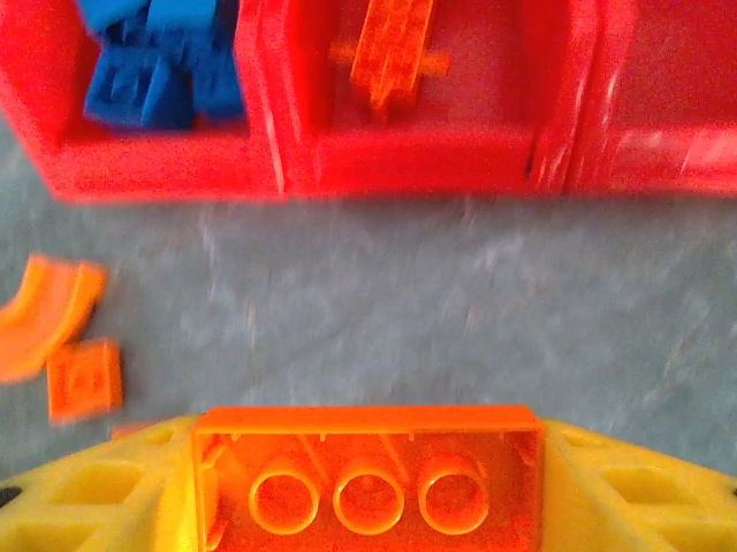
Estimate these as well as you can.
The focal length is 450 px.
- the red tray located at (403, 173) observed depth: 19.5 cm
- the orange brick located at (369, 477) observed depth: 8.2 cm
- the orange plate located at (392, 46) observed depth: 21.9 cm
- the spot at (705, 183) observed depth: 18.2 cm
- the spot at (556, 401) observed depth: 20.1 cm
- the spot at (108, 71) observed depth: 21.5 cm
